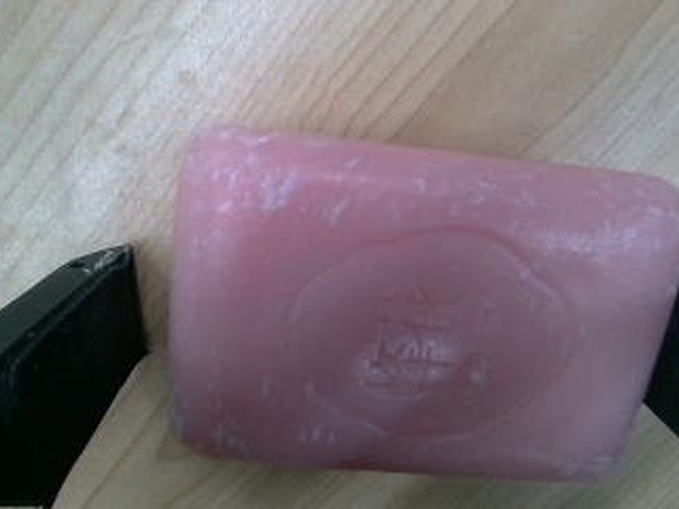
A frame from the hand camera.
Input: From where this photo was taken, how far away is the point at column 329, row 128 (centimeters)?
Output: About 8.8 centimeters.
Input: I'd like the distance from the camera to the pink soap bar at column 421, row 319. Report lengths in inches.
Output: About 2.4 inches from the camera.
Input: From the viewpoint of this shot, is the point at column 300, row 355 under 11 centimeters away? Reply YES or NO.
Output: YES
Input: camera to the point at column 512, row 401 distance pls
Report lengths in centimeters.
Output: Roughly 6.4 centimeters from the viewpoint.
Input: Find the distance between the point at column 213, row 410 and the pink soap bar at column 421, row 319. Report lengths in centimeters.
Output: approx 3.0 centimeters
